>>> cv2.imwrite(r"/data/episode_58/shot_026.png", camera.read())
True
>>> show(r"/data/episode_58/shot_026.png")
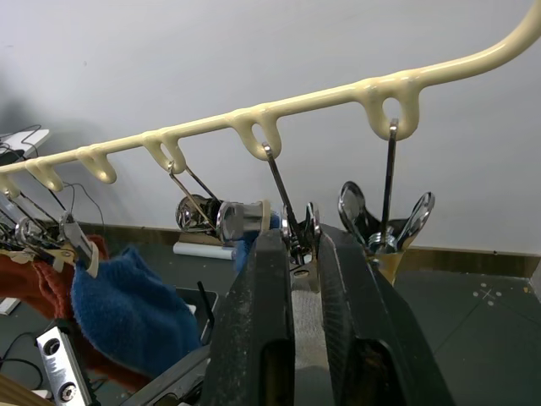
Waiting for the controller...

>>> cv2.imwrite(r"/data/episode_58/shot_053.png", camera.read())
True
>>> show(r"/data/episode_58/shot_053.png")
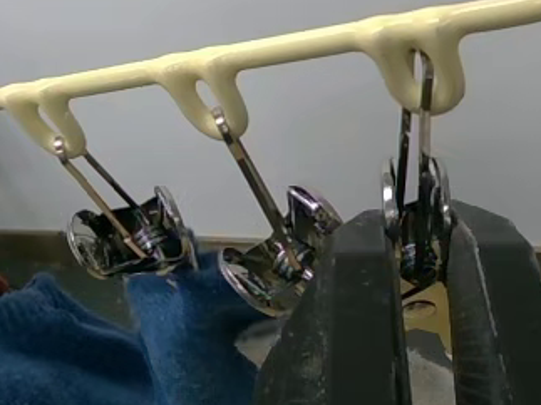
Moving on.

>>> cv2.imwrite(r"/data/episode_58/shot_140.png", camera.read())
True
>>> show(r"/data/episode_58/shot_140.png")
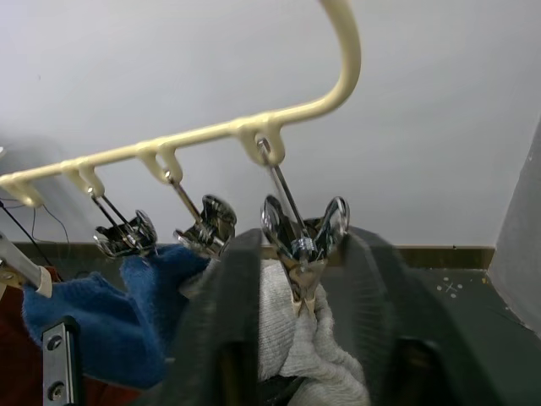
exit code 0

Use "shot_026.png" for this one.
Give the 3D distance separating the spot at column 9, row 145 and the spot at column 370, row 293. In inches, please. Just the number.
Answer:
46.9
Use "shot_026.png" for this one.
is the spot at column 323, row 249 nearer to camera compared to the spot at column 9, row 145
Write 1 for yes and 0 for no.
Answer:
1
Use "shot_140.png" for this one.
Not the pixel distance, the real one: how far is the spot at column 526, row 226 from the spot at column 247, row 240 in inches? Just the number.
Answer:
37.2
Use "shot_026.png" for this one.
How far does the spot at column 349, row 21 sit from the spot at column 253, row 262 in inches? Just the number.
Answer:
29.4
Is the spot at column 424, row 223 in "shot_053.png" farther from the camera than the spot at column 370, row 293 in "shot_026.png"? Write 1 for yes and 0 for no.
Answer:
1
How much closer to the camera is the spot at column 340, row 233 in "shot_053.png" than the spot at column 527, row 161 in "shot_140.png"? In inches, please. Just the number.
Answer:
26.4
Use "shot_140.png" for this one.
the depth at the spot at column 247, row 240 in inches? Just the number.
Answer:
3.7
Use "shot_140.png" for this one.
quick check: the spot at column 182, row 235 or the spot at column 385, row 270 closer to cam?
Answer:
spot at column 385, row 270
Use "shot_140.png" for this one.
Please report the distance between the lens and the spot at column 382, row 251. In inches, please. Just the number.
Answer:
3.3
